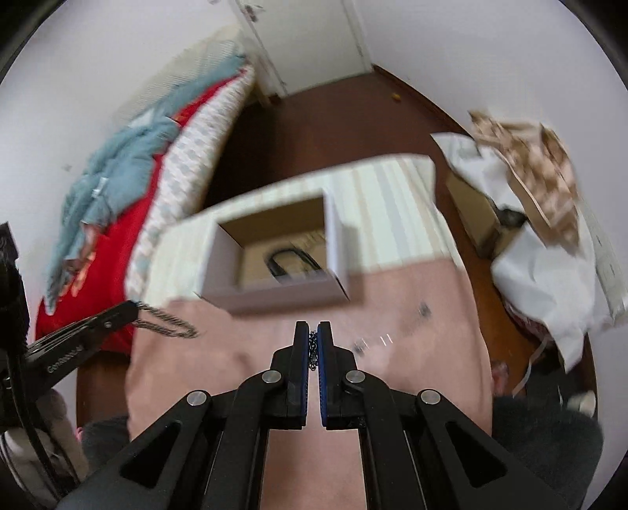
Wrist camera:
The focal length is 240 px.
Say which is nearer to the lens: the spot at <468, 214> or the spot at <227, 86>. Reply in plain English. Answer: The spot at <468, 214>, by the look of it.
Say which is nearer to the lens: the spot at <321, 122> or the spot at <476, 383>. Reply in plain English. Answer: The spot at <476, 383>, by the look of it.
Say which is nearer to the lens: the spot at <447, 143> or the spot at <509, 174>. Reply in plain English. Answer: The spot at <509, 174>, by the look of it.
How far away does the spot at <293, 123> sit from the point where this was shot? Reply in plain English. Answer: 1515 mm.
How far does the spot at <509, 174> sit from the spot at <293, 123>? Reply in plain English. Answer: I'd say 1443 mm.
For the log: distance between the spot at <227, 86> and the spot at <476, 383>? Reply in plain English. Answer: I get 1726 mm.
